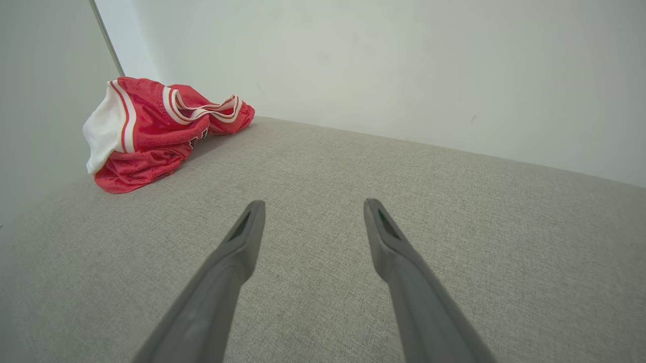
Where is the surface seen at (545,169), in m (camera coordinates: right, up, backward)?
(0.263, 0.038, -0.286)

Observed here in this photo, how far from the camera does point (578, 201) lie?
0.757 ft

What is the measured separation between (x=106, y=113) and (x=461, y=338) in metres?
0.433

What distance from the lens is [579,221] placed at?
209 mm

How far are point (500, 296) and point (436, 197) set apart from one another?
109mm

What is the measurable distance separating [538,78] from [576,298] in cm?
42.8

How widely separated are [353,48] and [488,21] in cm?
26.1

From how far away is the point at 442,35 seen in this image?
1.490ft

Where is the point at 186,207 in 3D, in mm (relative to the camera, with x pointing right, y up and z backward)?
(-154, -7, -277)

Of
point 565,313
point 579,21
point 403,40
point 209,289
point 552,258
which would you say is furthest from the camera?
point 403,40

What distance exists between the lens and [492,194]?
24.6 centimetres

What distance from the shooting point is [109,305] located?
199 mm

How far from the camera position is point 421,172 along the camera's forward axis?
0.946ft

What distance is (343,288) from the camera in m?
0.181

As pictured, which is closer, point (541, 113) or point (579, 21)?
point (579, 21)

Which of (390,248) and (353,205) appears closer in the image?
(390,248)

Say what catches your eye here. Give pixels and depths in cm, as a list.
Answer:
- garment [151,131]: 32.6 cm

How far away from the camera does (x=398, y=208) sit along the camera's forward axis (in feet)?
0.782
